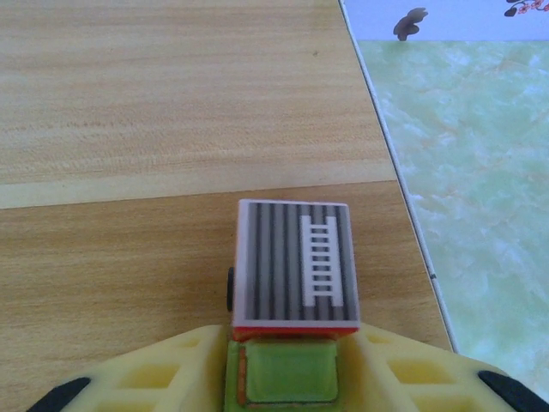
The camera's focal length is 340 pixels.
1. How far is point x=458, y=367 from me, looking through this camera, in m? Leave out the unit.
0.064
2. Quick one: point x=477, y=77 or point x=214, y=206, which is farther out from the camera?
point x=477, y=77
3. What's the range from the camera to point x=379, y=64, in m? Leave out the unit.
0.389
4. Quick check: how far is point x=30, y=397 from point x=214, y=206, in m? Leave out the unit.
0.073
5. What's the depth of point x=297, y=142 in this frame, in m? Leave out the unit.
0.132
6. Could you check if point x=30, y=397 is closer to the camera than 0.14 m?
Yes
